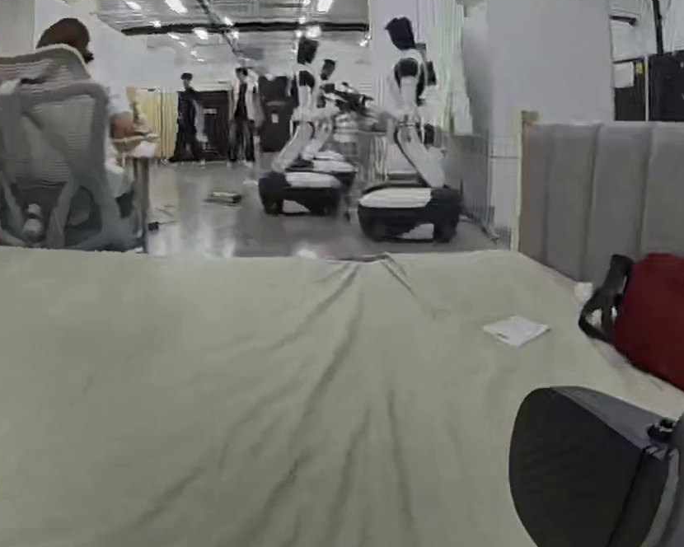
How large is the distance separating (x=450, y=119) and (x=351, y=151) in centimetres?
106.7

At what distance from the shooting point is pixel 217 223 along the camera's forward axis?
11.952 feet

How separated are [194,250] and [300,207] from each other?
1.256 metres

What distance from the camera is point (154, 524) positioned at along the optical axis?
37.1cm

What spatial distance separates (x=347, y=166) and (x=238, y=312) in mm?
3639

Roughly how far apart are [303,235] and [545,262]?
2.418m

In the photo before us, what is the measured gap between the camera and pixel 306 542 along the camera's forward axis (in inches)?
14.99

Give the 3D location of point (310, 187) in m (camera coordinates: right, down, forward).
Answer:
(-0.260, -0.713, 3.862)

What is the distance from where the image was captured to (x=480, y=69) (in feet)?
10.587

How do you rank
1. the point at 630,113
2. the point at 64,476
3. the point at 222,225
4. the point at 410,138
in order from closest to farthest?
the point at 64,476 < the point at 410,138 < the point at 222,225 < the point at 630,113

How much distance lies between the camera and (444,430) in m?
0.545

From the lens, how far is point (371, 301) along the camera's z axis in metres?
0.932

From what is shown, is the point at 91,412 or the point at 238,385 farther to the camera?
the point at 238,385

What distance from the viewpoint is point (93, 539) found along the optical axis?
0.335 m

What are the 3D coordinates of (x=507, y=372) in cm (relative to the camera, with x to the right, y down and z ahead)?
(24.0, 15.0, 66.4)

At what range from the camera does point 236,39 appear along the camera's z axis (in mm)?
6762

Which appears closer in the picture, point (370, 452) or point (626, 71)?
point (370, 452)

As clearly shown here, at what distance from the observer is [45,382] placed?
21.39 inches

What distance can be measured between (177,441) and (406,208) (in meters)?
2.711

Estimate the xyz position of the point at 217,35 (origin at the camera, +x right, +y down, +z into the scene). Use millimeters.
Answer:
(-1979, -3859, 6738)

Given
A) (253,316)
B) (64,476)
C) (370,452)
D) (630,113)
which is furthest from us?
(630,113)

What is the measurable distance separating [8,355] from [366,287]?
2.279 feet

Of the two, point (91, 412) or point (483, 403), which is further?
point (483, 403)
